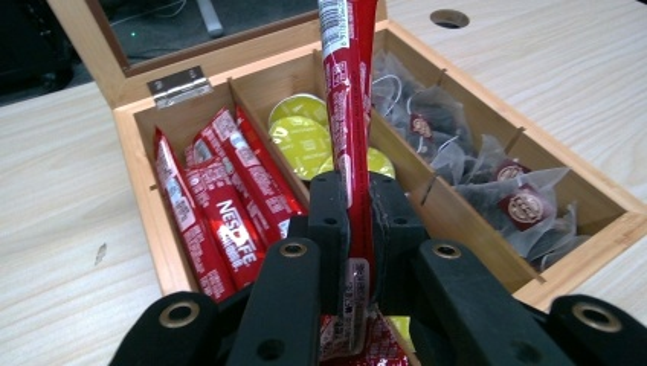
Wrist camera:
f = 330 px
Camera-wise, point (550, 246) or point (331, 301), which is closer?
Point (331, 301) is the nearer one.

which is nearer, point (574, 246) or the Nescafe stick sachet at (347, 115)
It's the Nescafe stick sachet at (347, 115).

Need depth of point (23, 334) from the camera.
Looks like 20.4cm.

If I'm looking through this camera, how far away is point (515, 281)?
Its depth is about 16.0cm.

Which one is more in the foreground, point (84, 151) or point (19, 90)?
Point (84, 151).

How distant is point (84, 151) from the Nescafe stick sachet at (347, 115)?
Straight line: 29.5cm.

